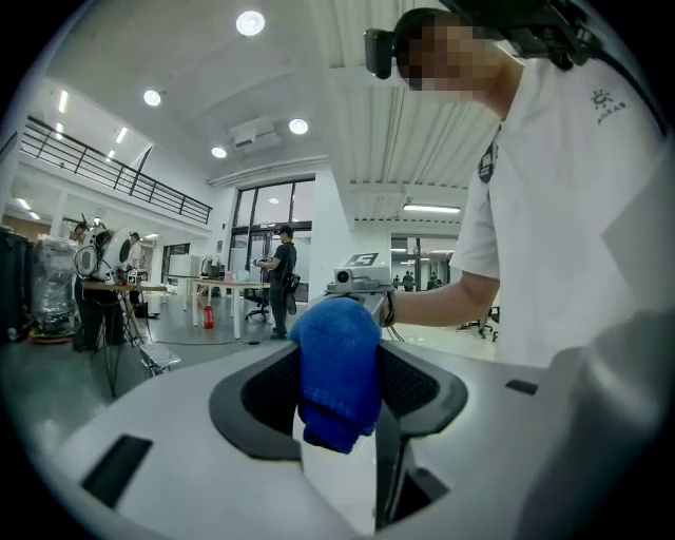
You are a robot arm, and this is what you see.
**camera to the surface at column 301, row 206 distance pls
Use m. Just the number.**
5.28

**Guess how far the surface at column 285, row 262 is from the lens. Use m. Just the number.**
1.97

**At what distance from the camera does the person at column 278, row 278 appear? Use m. Just the number.**
1.95

**How far away from the viewer does the surface at column 417, row 178 sit? Use m. Just the number.**
2.40

**Which has the larger depth value, the surface at column 284, row 332 or the surface at column 358, row 248?**
surface at column 358, row 248

**How far is the surface at column 420, row 124 from me, looking through this camera? Use m. Just the number.**
1.29

**What is the depth value of the surface at column 312, row 263? Use m. Just the number.**
4.72

